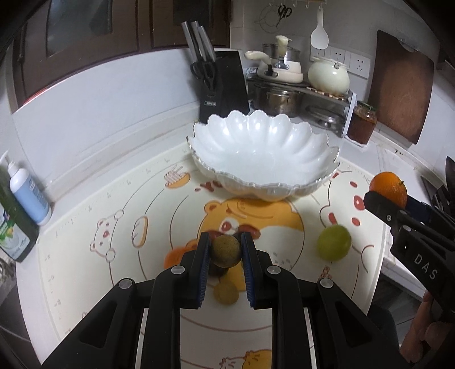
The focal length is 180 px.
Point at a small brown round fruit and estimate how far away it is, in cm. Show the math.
Position in the image: (225, 249)
Edge pixels: (225, 234), (225, 268)
Size in the image = 268 - 234 = 34 px
Actual size ~ 2.2 cm
Depth = focal length * actual size / size in the image = 180 * 2.2 / 34 = 11.6 cm
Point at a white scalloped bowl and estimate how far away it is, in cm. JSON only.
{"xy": [270, 158], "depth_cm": 36.2}
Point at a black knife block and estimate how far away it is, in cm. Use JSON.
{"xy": [229, 96], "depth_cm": 45.1}
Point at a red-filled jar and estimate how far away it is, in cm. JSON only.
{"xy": [364, 119], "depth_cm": 39.9}
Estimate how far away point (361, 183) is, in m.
0.313
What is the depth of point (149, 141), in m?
0.438
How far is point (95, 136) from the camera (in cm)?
32.1
